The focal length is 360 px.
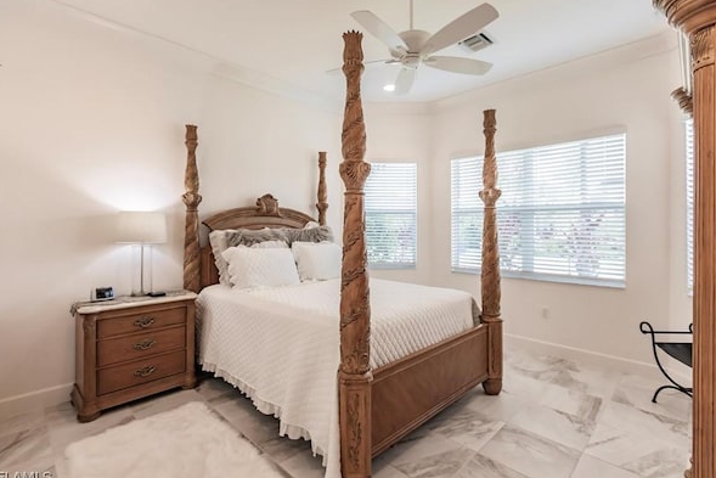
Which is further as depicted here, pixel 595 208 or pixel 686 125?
pixel 595 208

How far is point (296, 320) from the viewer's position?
2.22 meters

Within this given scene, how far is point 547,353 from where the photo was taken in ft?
12.6

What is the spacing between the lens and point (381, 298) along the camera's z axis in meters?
2.67

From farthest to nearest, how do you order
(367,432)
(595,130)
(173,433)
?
1. (595,130)
2. (173,433)
3. (367,432)

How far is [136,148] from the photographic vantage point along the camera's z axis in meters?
3.11

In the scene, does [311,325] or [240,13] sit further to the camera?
[240,13]

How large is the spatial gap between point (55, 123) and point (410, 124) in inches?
147

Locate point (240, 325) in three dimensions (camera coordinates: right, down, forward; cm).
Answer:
(-86, 63, 266)

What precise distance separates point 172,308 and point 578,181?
3913 millimetres

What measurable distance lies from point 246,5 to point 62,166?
1826 millimetres

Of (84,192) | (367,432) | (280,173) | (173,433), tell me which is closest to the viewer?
(367,432)

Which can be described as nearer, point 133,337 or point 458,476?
point 458,476

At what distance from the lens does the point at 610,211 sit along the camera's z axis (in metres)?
3.44

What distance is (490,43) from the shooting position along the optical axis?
10.3ft

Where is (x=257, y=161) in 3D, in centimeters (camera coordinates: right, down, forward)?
(-112, -86, 400)

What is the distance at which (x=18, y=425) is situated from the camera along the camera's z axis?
7.96ft

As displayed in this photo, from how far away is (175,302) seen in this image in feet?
9.48

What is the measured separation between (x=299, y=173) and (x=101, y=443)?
3.12m

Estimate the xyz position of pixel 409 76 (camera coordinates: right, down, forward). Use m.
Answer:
(0.40, -1.27, 2.82)

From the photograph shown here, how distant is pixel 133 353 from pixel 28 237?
1106 millimetres

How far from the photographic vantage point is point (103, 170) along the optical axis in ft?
9.61

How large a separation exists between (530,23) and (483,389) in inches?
117
